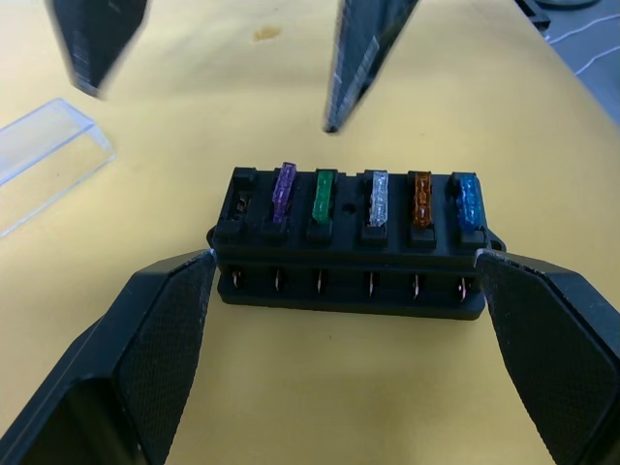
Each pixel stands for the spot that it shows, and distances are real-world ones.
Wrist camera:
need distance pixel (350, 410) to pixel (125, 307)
It's about 78 mm.
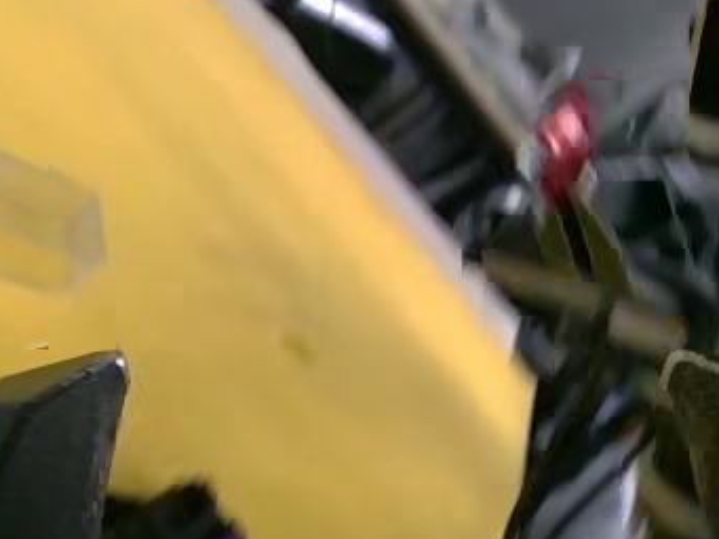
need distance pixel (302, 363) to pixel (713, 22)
It's about 233 mm.
